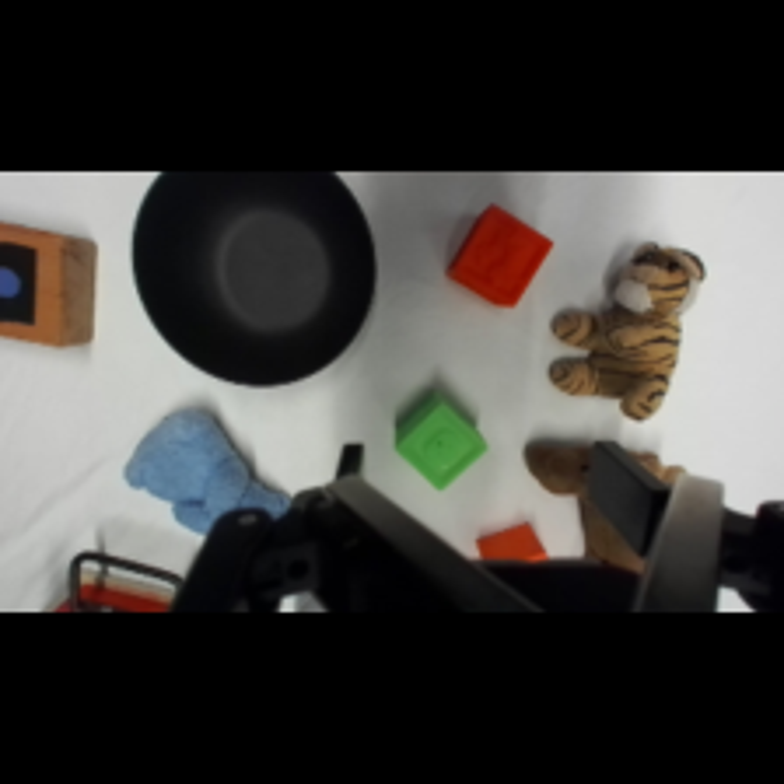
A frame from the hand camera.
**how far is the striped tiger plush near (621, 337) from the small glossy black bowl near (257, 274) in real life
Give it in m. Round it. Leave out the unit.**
0.30

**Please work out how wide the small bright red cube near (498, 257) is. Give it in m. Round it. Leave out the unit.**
0.06

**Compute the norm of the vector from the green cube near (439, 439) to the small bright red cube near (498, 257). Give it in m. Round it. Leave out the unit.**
0.15

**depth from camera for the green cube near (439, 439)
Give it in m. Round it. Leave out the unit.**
0.35

